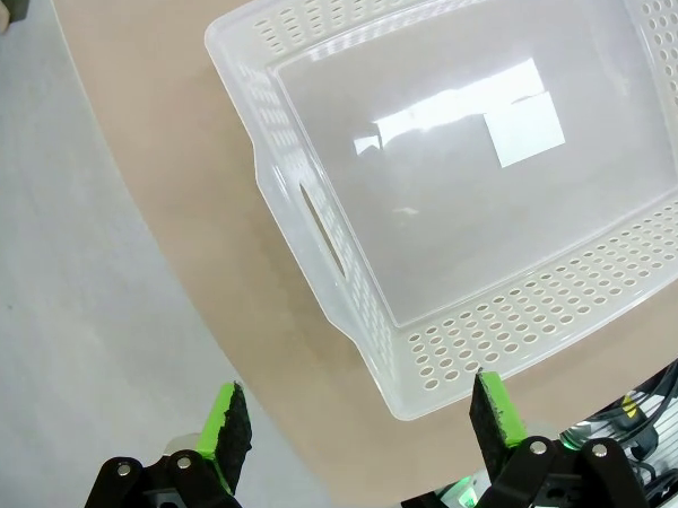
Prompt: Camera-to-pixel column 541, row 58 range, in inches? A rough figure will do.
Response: 9 in

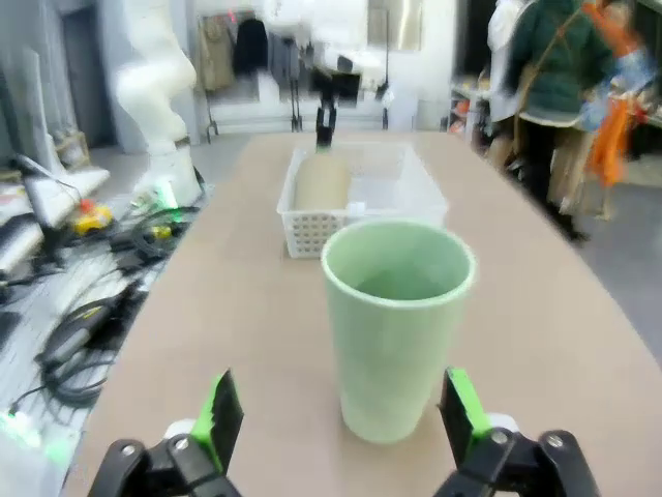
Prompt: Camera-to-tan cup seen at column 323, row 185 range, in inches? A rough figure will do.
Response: 19 in

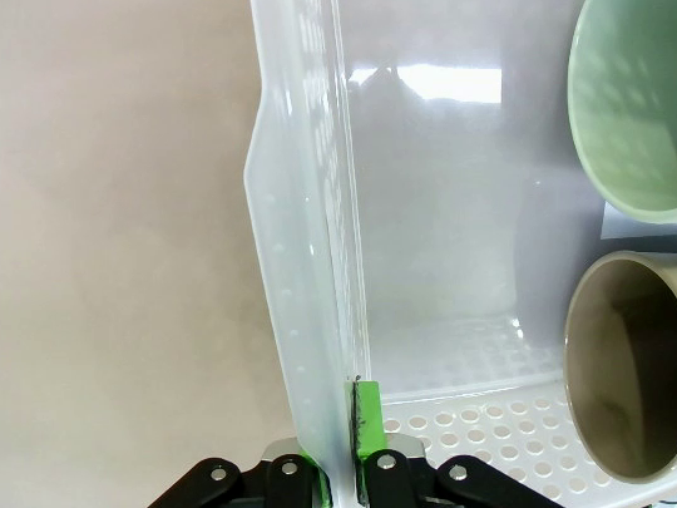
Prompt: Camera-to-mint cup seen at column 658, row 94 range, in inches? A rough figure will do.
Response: 6 in

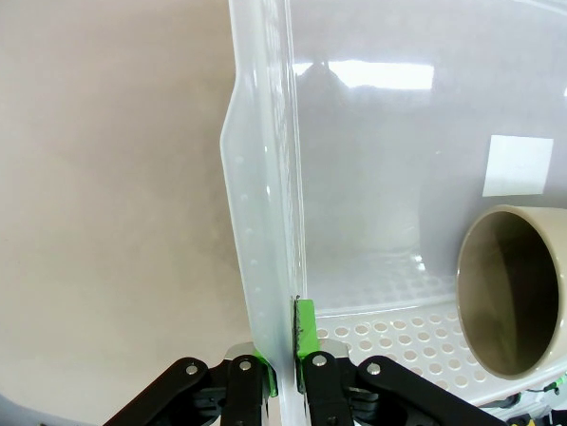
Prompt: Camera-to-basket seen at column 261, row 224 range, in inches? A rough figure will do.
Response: 4 in

